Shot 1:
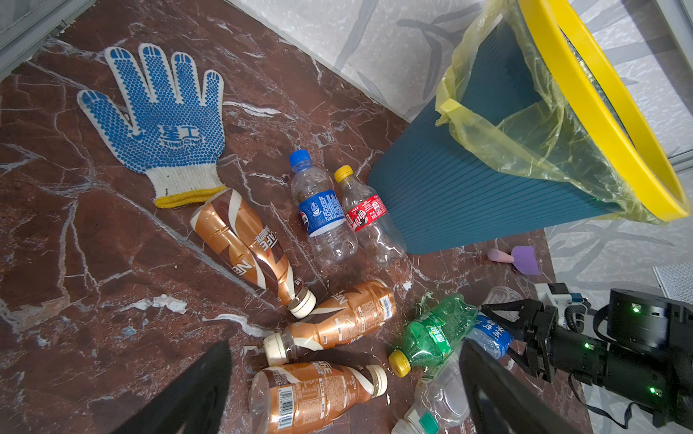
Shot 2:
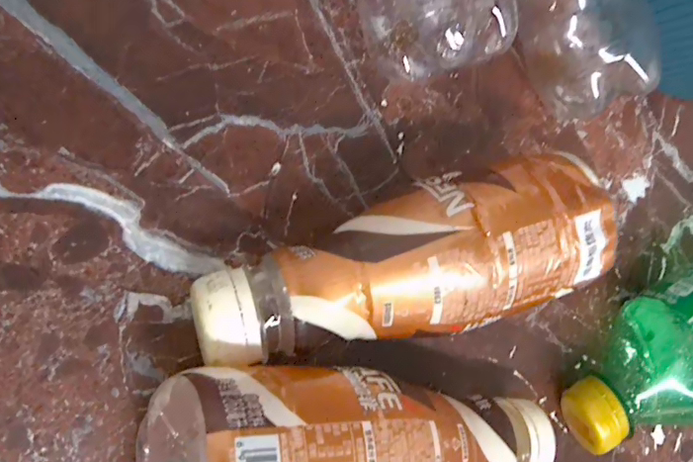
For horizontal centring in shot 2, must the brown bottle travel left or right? left
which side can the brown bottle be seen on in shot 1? left
